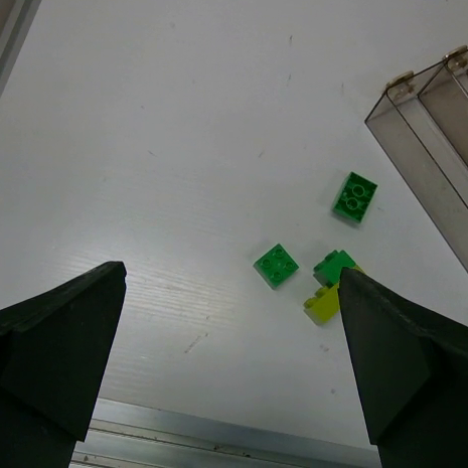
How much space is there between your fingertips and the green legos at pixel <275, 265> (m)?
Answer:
0.238 m
